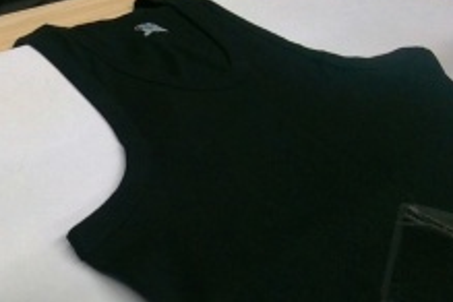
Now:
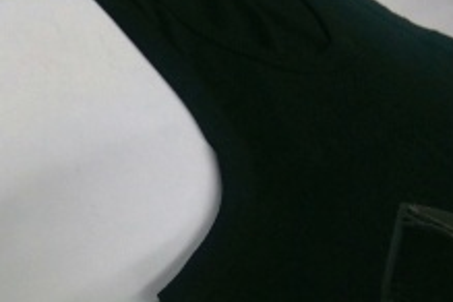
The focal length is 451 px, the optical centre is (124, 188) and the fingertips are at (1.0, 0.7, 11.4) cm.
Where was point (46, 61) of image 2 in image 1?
[4, 100]
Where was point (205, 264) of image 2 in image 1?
[104, 216]
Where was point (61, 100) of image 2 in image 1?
[13, 124]
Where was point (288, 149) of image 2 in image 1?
[182, 142]
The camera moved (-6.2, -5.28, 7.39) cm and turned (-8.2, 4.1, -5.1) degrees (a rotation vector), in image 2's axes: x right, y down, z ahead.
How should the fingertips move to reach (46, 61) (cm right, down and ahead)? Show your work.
Match in image 1: (4, 100)
Lens distortion: small
With the camera's turn undone = (4, 100) rotated by (8.2, -4.1, 5.1) degrees = (-25, 15)
Disparity in x = -25 − 46 = -71 px
Pixels from centre = -25 − 124 = -149 px
Depth = (focal length × move right − pixels from centre × move ahead) ÷ disparity = (451 × (-6.2) − (-149) × 7.39) ÷ (-71) = (-2796.2 − (-1101.11)) ÷ (-71) = -1695.09 ÷ (-71) = 23.9 cm
Right of the camera = (x − centre x) × depth ÷ focal length = (46 − 124) × 23.9 ÷ 451 = -4.1 cm
Down from the camera = (y − centre y) × depth ÷ focal length = (61 − 188) × 23.9 ÷ 451 = -6.7 cm
From the fingertips = (right, down, depth) − fingertips = (-4.1, -6.7, 23.9) − (1.0, 0.7, 11.4) = (-5.1, -7.4, 12.5) cm
Is that point where the fingertips would close? no
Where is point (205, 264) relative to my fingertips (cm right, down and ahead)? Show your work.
Match in image 1: (104, 216)
Lens distortion: small
With the camera's turn undone = (104, 216) rotated by (8.2, -4.1, 5.1) degrees = (72, 148)
Disparity in x = 72 − 205 = -133 px
Pixels from centre = 72 − 124 = -52 px
Depth = (focal length × move right − pixels from centre × move ahead) ÷ disparity = (451 × (-6.2) − (-52) × 7.39) ÷ (-133) = (-2796.2 − (-384.28)) ÷ (-133) = -2411.92 ÷ (-133) = 18.1 cm
Right of the camera = (x − centre x) × depth ÷ focal length = (205 − 124) × 18.1 ÷ 451 = 3.3 cm
Down from the camera = (y − centre y) × depth ÷ focal length = (264 − 188) × 18.1 ÷ 451 = 3.1 cm
From the fingertips = (right, down, depth) − fingertips = (3.3, 3.1, 18.1) − (1.0, 0.7, 11.4) = (2.3, 2.4, 6.7) cm
Is that point where the fingertips would close? no
